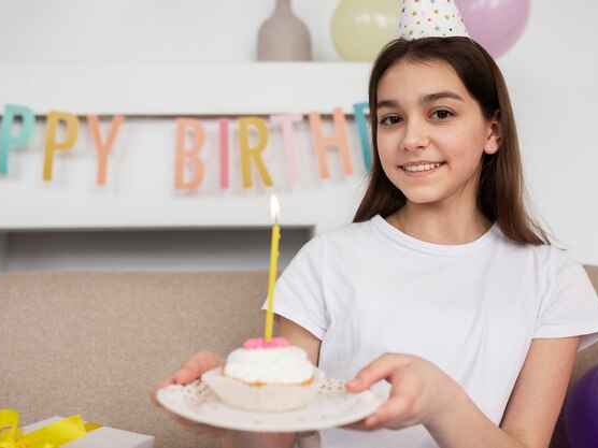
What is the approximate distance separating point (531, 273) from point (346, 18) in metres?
1.09

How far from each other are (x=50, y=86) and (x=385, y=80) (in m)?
1.14

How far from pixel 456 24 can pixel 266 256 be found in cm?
127

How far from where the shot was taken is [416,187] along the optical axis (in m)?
1.11

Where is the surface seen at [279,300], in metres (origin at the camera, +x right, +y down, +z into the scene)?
(-0.03, 0.12, 1.14)

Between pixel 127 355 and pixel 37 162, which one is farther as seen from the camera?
pixel 37 162

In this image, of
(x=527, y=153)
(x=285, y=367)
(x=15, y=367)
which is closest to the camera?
(x=285, y=367)

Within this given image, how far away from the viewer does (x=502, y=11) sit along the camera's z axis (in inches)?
73.9

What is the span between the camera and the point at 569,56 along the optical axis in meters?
2.38

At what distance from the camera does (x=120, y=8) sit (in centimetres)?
227

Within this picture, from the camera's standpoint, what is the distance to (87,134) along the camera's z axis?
1.99 m

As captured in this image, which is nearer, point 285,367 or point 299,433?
point 285,367

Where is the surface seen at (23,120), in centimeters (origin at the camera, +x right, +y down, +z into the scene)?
(-74, -28, 194)

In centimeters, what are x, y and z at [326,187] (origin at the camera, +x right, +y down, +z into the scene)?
(8, -10, 202)

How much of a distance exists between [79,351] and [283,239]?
3.31 feet

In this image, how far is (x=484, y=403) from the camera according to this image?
3.46 ft

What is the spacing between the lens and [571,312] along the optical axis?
110cm

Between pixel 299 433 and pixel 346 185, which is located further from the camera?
pixel 346 185

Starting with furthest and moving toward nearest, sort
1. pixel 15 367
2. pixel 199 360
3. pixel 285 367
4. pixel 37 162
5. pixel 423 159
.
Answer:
pixel 37 162 → pixel 15 367 → pixel 423 159 → pixel 199 360 → pixel 285 367

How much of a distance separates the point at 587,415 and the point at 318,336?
452 mm

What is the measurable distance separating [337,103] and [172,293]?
781 millimetres

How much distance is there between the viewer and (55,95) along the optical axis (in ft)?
6.42

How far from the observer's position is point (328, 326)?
3.77 ft
